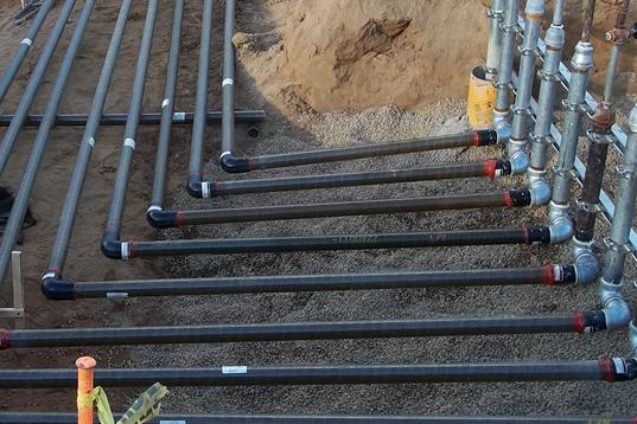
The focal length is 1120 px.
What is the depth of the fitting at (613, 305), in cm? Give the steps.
Opposite edges: (608, 285), (621, 327)
Actual span ≈ 14.9 cm
Span in the image = √((621 − 608)² + (327 − 285)²) = 44 px
Depth = focal length × actual span ÷ span in the image = 1120 × 14.9 ÷ 44 = 379.3 cm
